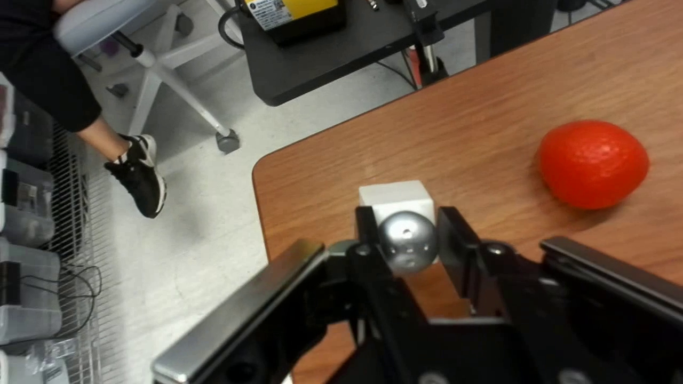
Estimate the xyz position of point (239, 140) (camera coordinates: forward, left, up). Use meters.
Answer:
(1.206, 0.315, 0.161)

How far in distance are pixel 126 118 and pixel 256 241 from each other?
74.1 centimetres

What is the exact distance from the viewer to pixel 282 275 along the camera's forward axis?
11.3cm

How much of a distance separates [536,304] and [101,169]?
1.529 meters

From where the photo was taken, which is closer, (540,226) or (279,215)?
(540,226)

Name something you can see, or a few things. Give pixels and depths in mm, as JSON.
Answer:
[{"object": "bottle", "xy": [397, 194], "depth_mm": 182}]

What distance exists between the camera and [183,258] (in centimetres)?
114.8

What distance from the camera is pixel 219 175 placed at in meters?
1.194

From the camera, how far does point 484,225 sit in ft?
0.724

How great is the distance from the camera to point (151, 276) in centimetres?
116.3

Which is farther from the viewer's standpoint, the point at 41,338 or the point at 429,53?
the point at 41,338

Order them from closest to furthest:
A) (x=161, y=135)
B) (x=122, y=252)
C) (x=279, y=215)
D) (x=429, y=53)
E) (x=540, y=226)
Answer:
(x=540, y=226)
(x=279, y=215)
(x=429, y=53)
(x=122, y=252)
(x=161, y=135)

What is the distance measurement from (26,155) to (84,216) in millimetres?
255

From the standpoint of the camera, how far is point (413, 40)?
332 mm

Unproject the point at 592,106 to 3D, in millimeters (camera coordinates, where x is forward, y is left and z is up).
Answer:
(220, -141, 48)

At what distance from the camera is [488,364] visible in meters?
0.083

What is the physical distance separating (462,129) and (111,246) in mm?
1294

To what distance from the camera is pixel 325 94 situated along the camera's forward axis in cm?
115.4
